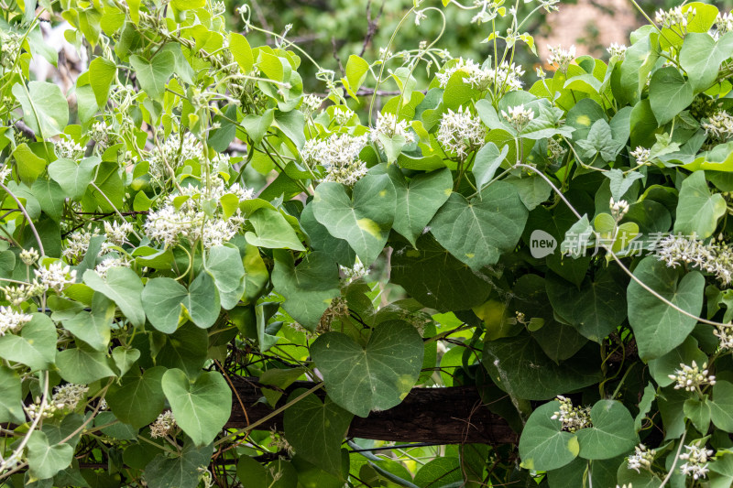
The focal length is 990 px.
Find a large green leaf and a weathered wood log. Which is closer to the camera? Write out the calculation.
Large green leaf: at (537, 368), depth ~ 90.2 cm
Weathered wood log: at (394, 422), depth ~ 100.3 cm
Depths: 90.2 < 100.3
Closer: large green leaf
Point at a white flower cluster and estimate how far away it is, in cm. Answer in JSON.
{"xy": [485, 75], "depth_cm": 87.5}
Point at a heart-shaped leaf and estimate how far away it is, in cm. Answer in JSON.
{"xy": [370, 366], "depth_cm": 87.9}
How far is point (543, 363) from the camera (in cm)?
90.2
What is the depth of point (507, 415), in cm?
96.8
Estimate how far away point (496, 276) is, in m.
0.88
